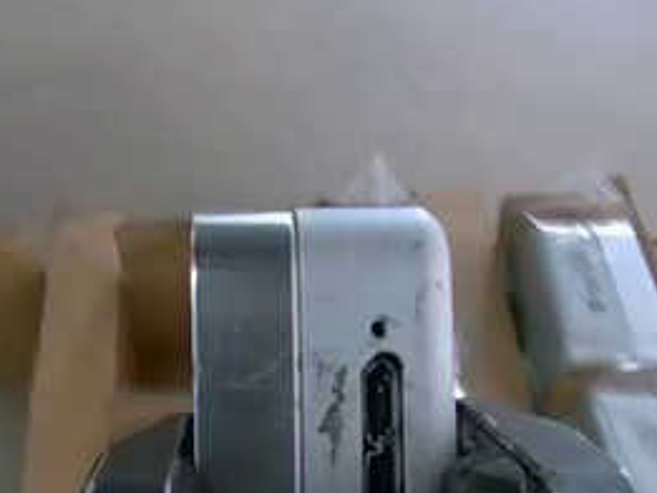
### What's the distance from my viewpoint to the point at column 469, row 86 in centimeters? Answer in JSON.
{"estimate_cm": 33.6}

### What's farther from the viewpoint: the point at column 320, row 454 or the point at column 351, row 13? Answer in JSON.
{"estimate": "point at column 351, row 13"}

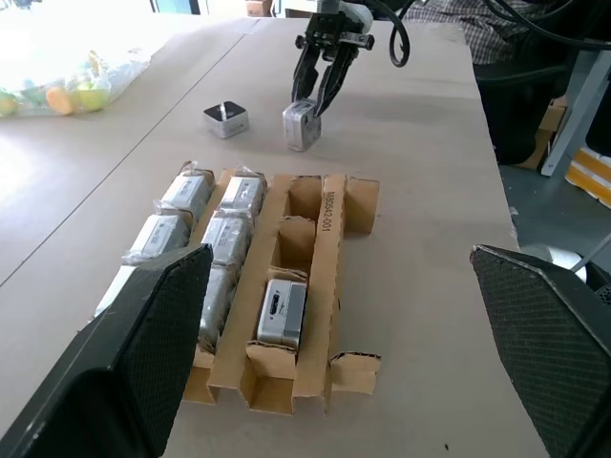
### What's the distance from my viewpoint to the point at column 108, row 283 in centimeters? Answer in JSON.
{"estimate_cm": 27.4}

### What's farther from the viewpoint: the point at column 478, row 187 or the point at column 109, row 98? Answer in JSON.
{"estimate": "point at column 109, row 98"}

